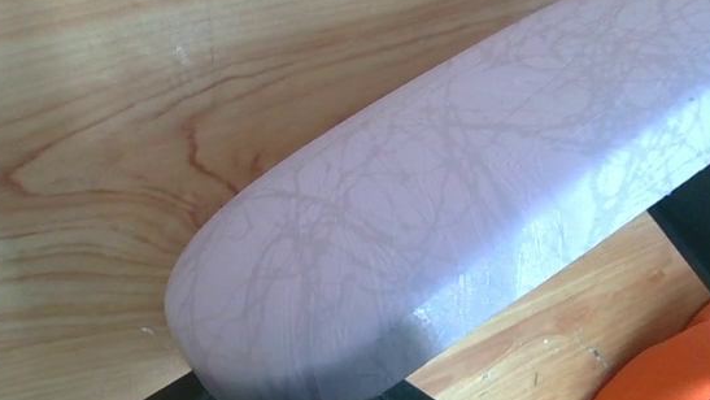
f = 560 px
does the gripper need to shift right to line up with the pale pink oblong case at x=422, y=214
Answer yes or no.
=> Yes.
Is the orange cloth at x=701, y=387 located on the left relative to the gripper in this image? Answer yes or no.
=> No.
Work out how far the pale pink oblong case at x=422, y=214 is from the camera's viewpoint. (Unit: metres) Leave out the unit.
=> 0.089
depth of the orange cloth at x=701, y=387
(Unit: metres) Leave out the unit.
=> 0.218
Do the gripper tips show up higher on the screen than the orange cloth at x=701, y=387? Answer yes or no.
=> Yes.
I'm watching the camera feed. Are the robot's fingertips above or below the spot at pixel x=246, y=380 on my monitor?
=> Above.
